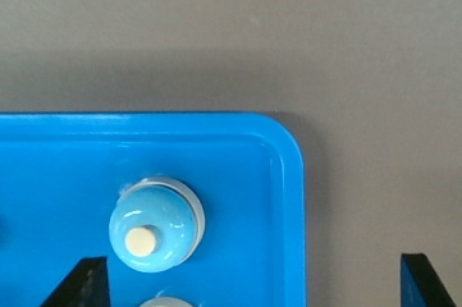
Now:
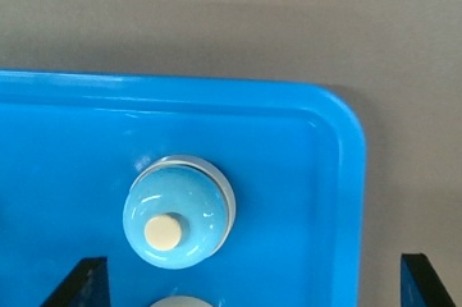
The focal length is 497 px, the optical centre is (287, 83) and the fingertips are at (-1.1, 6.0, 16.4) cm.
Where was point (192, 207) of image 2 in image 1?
[165, 220]
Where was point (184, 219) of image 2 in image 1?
[158, 230]
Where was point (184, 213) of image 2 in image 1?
[158, 225]
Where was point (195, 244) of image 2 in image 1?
[168, 251]
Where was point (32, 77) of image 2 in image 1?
[30, 119]
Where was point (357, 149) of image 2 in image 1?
[296, 165]
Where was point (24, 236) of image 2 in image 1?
[30, 252]
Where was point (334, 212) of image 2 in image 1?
[282, 219]
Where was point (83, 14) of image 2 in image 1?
[71, 64]
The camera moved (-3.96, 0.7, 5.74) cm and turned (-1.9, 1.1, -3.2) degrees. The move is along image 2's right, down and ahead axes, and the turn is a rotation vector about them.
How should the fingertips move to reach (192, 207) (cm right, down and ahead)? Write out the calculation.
Same point in image 1: (165, 220)
Lens distortion: small
With the camera's turn undone = (165, 220) rotated by (1.9, -1.1, 3.2) degrees = (149, 196)
Parallax in x = 149 - 192 = -43 px
Pixels from centre = 149 - 287 = -138 px
Depth = (focal length * move right - pixels from centre * move ahead) / parallax = (497 * (-3.96) - (-138) * 5.74) / (-43) = (-1968.12 - (-792.12)) / (-43) = -1176 / (-43) = 27.3 cm
Right of the camera = (x - centre x) * depth / focal length = (192 - 287) * 27.3 / 497 = -5.2 cm
Down from the camera = (y - centre y) * depth / focal length = (207 - 83) * 27.3 / 497 = 6.8 cm
From the fingertips = (right, down, depth) - fingertips = (-5.2, 6.8, 27.3) - (-1.1, 6.0, 16.4) = (-4.1, 0.8, 10.9) cm
Would closing now pinch that exact spot? no
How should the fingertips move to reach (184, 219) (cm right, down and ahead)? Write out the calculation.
Same point in image 1: (158, 230)
Lens distortion: small
With the camera's turn undone = (158, 230) rotated by (1.9, -1.1, 3.2) degrees = (141, 205)
Parallax in x = 141 - 184 = -43 px
Pixels from centre = 141 - 287 = -146 px
Depth = (focal length * move right - pixels from centre * move ahead) / parallax = (497 * (-3.96) - (-146) * 5.74) / (-43) = (-1968.12 - (-838.04)) / (-43) = -1130.08 / (-43) = 26.3 cm
Right of the camera = (x - centre x) * depth / focal length = (184 - 287) * 26.3 / 497 = -5.5 cm
Down from the camera = (y - centre y) * depth / focal length = (219 - 83) * 26.3 / 497 = 7.2 cm
From the fingertips = (right, down, depth) - fingertips = (-5.5, 7.2, 26.3) - (-1.1, 6.0, 16.4) = (-4.4, 1.2, 9.9) cm
Would closing now pinch that exact spot? no
